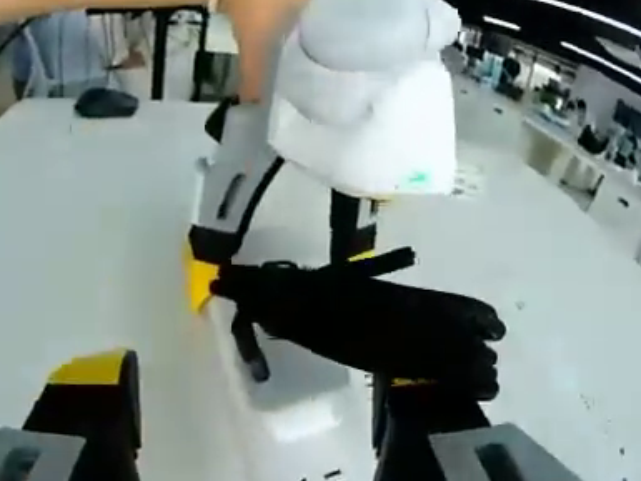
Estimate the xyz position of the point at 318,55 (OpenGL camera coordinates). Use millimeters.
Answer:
(1, 49, -85)

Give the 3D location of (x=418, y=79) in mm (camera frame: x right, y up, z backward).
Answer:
(31, 47, -96)

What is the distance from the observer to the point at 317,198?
0.38 meters

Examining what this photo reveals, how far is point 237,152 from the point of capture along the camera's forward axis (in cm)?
15.3

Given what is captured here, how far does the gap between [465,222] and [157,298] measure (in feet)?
1.23

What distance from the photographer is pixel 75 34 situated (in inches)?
28.51

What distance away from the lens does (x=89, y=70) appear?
85.1cm

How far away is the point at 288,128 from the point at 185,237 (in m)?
0.19

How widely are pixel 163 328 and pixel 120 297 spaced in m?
0.04

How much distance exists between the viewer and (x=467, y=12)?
13.584 feet

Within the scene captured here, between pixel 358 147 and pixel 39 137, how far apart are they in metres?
0.43

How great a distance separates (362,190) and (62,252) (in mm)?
227

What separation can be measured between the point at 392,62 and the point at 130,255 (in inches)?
8.92

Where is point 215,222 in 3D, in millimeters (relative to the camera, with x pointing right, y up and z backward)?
(-52, 9, -171)

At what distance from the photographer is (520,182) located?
0.68 m

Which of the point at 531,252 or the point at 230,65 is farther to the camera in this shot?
the point at 230,65

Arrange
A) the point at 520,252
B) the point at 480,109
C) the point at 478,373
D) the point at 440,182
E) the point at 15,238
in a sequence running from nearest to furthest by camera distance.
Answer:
the point at 478,373 → the point at 440,182 → the point at 15,238 → the point at 520,252 → the point at 480,109

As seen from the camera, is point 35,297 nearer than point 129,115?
Yes

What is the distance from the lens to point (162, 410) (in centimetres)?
15.6

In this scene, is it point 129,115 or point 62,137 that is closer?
point 62,137

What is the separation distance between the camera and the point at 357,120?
9.8 centimetres

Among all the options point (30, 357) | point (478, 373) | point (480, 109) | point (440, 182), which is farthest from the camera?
point (480, 109)

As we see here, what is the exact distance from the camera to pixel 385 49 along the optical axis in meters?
0.08
